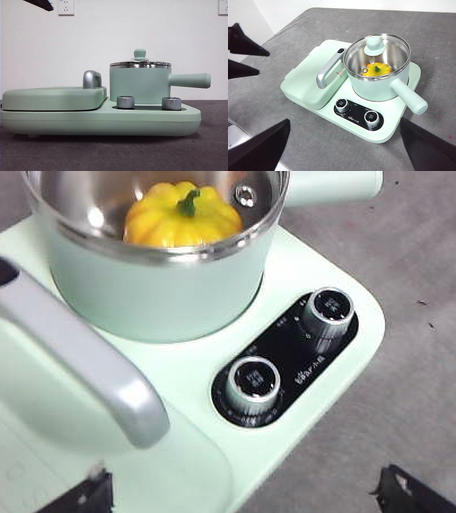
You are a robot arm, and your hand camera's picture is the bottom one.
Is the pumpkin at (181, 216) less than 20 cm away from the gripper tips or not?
no

